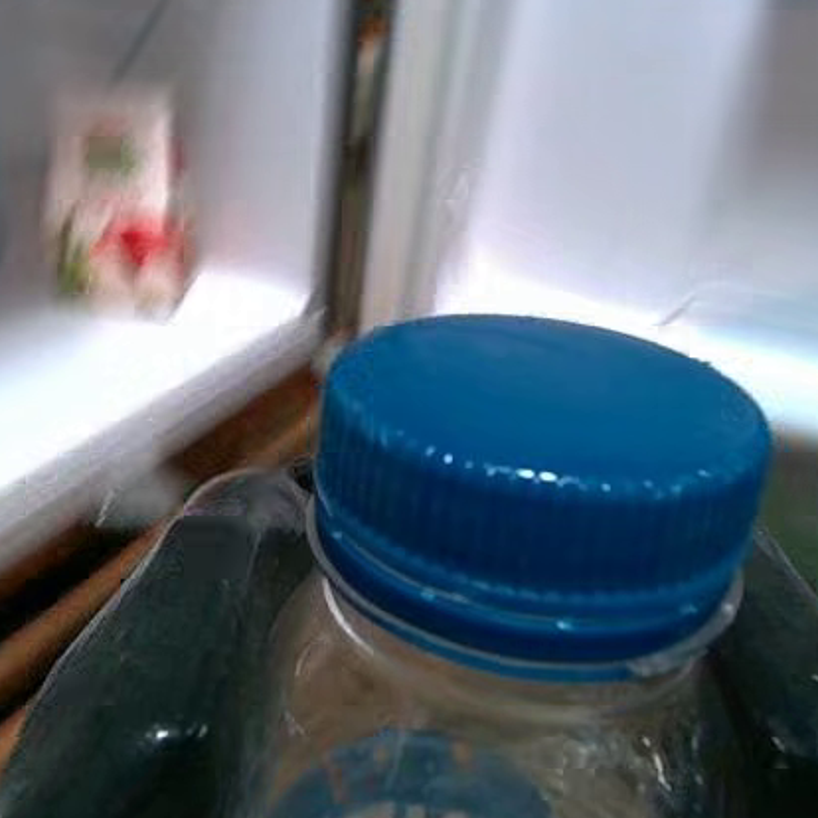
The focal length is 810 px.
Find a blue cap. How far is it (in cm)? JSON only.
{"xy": [538, 485], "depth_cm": 5.5}
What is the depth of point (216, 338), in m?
0.469
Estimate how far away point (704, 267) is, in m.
0.433
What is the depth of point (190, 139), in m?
0.490
